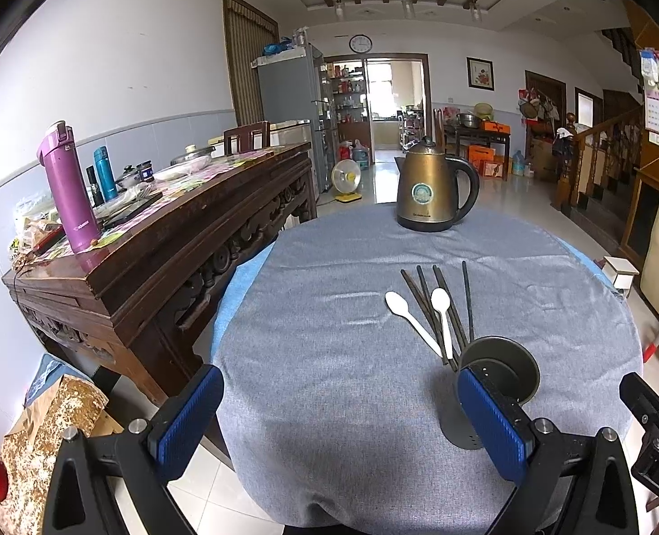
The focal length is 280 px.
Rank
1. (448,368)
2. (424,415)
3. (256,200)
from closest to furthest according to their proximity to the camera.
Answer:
(424,415) < (448,368) < (256,200)

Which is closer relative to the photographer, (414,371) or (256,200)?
(414,371)

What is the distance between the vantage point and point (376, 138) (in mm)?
4453

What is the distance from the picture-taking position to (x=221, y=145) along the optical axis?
1.611 meters

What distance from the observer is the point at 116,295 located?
268 millimetres

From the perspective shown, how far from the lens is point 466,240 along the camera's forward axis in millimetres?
596

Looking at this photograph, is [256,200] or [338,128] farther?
[338,128]

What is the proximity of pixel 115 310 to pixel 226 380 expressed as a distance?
0.577 feet

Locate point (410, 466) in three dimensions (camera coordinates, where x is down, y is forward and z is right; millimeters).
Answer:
(196, 214, 80)

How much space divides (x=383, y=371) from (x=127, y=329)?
33.5 cm

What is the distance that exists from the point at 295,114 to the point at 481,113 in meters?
2.950

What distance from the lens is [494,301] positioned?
1.329 feet

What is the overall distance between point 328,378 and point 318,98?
10.147ft

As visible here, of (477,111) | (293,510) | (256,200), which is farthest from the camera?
(477,111)

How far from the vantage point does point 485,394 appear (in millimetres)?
81

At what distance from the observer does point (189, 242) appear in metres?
0.414

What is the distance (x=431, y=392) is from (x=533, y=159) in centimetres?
506.1

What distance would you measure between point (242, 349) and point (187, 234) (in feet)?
0.684

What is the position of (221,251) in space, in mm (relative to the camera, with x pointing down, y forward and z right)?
(-35, 520, -215)

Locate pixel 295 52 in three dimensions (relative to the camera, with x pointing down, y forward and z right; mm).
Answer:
(-2277, 2251, -375)

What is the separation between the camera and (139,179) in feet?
2.904

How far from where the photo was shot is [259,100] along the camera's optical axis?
8.450 feet
